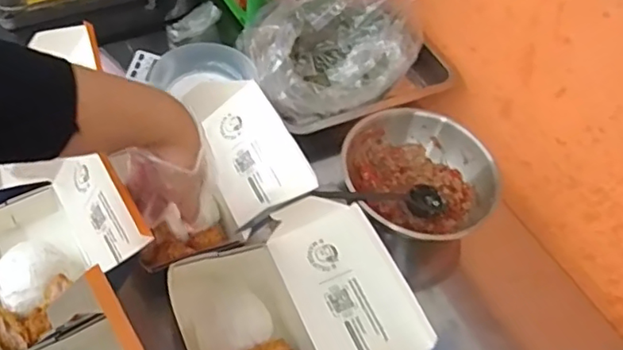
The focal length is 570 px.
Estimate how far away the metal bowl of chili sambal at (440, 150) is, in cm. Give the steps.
Edge pixels: (343, 175), (499, 175)
Actual size ≈ 19.8 cm
Apparent size = 499 − 343 = 156 px
Distance from the camera = focal length × actual size ÷ apparent size = 570 × 19.8 ÷ 156 = 72.3 cm
